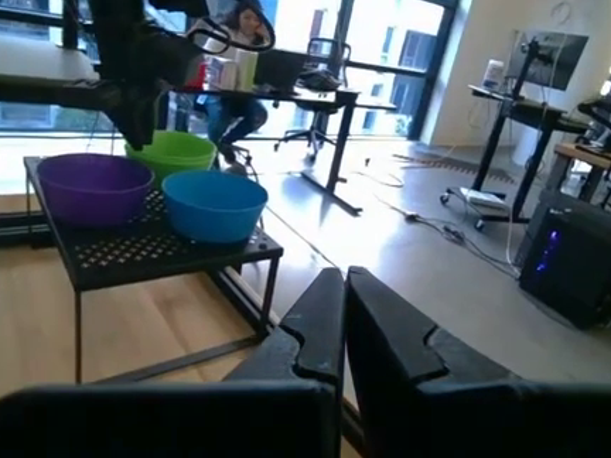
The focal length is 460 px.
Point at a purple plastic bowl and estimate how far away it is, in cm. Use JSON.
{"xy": [108, 178], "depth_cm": 54.2}
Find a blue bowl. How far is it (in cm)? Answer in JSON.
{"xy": [225, 219], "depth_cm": 47.7}
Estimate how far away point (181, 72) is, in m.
0.491
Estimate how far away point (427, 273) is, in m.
2.593
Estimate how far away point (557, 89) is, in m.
3.105
